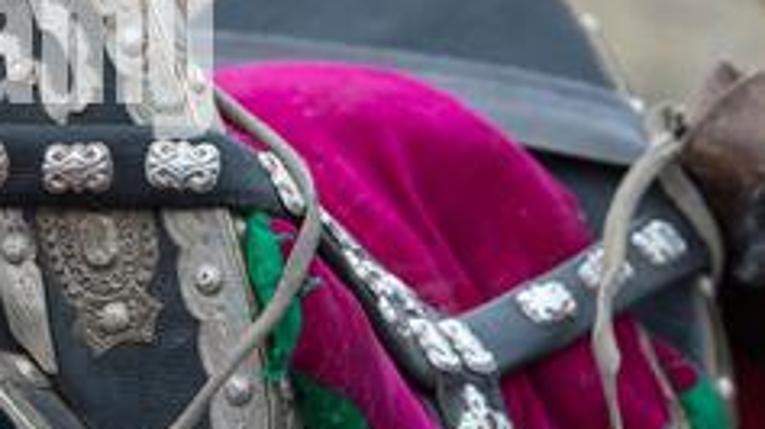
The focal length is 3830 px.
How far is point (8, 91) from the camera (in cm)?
148.2
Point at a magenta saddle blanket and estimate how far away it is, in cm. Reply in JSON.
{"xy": [459, 266], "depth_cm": 174.4}
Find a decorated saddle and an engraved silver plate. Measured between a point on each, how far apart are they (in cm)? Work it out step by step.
Decorated saddle: at (95, 185), depth ~ 146.6 cm
Engraved silver plate: at (104, 272), depth ~ 147.6 cm
Difference in the image plane ~ 3.4 cm
Depth difference = 147.6 - 146.6 = 1.0 cm
Total distance = sqrt(difference in the image plane**2 + depth difference**2) = sqrt(3.4**2 + 1.0**2) = 3.5 cm
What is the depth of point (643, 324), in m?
1.804
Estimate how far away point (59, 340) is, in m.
1.484
